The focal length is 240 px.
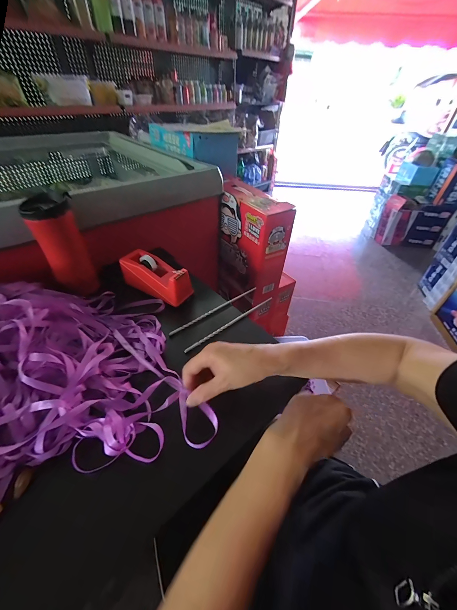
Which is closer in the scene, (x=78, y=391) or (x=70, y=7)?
(x=78, y=391)

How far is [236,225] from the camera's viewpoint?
708mm

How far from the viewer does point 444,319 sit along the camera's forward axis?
1.655 m

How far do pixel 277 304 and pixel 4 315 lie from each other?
75.5cm

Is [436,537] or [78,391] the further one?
[78,391]

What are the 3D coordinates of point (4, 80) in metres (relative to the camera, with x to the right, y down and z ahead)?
(-1.367, -1.371, 1.483)

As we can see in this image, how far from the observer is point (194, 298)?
52.5 cm

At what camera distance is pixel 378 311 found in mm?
1784

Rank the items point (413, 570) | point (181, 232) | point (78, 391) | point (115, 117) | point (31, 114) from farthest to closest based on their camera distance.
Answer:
1. point (115, 117)
2. point (31, 114)
3. point (181, 232)
4. point (78, 391)
5. point (413, 570)

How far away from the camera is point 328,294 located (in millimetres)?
1857

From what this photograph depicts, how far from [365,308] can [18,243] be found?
192.4 centimetres

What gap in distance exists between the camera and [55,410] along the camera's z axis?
29.5 centimetres

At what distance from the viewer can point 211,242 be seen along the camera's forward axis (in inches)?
34.01

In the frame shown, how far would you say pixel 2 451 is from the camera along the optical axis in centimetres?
26.7

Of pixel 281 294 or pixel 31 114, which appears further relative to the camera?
pixel 31 114

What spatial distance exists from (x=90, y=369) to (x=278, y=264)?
22.02 inches

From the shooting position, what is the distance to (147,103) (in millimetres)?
2202

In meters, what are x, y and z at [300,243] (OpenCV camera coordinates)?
(0.712, -0.608, 2.408)

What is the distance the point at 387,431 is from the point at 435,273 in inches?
58.29

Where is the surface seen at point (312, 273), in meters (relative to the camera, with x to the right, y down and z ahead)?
(0.701, -0.262, 2.015)

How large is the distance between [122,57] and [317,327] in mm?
2655

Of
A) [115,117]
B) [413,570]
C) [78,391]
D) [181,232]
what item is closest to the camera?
[413,570]

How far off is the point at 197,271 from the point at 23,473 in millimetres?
749
